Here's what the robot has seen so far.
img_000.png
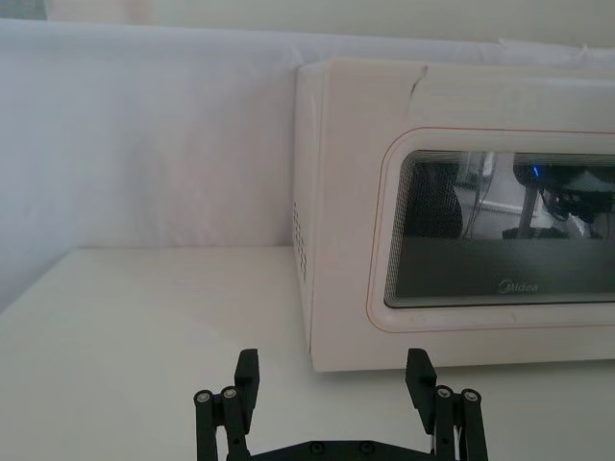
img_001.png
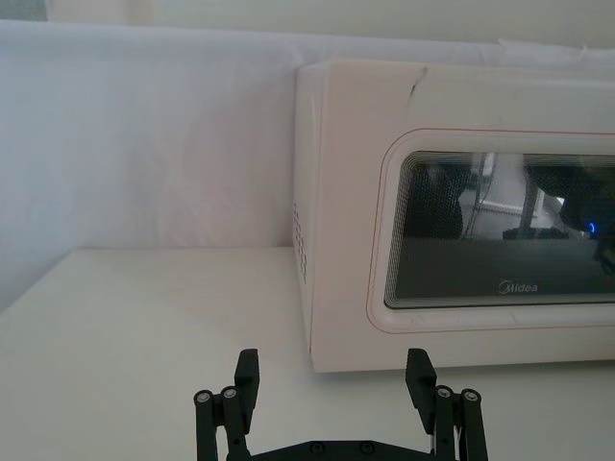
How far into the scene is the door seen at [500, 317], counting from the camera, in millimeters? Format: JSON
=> {"estimate_mm": 311}
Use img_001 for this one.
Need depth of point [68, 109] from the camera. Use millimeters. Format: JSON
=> {"estimate_mm": 477}
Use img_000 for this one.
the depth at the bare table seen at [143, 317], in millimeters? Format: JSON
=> {"estimate_mm": 406}
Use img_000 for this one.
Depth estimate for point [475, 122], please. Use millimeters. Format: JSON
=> {"estimate_mm": 245}
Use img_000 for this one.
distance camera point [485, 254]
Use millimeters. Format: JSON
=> {"estimate_mm": 299}
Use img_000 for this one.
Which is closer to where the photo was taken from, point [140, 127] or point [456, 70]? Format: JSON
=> {"estimate": "point [456, 70]"}
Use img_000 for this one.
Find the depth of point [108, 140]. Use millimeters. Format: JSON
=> {"estimate_mm": 497}
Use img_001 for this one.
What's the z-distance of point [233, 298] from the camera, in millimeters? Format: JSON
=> {"estimate_mm": 447}
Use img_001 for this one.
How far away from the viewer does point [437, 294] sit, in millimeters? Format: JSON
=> {"estimate_mm": 303}
